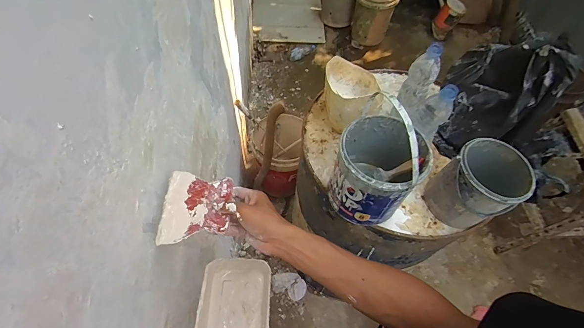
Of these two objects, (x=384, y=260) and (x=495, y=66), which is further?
(x=384, y=260)

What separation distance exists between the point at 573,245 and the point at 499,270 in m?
0.519

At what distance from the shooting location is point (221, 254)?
972 mm

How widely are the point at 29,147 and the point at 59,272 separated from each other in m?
0.117

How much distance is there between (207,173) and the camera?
2.917 ft

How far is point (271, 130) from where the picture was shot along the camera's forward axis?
123.1cm

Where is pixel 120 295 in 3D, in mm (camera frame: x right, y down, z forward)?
(-221, 170, 389)

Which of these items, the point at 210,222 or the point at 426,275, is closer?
the point at 210,222

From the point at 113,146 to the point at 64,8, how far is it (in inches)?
5.82

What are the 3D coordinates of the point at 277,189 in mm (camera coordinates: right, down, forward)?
(-83, 149, 1806)

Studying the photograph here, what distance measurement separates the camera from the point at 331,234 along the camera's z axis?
97.3cm

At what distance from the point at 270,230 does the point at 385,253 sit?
59.8 cm

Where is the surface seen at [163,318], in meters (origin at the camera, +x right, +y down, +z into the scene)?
(-0.229, 0.277, 0.539)

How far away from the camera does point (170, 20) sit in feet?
1.921

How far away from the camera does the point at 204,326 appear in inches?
21.48

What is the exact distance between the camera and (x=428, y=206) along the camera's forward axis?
31.26 inches

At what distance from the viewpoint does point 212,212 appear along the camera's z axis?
47.2cm

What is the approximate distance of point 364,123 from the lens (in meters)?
0.700

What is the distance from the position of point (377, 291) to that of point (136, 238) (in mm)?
342

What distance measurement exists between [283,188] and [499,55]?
1223 mm

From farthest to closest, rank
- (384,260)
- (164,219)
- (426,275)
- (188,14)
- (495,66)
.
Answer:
(426,275), (384,260), (495,66), (188,14), (164,219)

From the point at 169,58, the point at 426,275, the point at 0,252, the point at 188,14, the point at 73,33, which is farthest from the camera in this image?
the point at 426,275

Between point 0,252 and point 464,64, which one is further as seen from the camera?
point 464,64
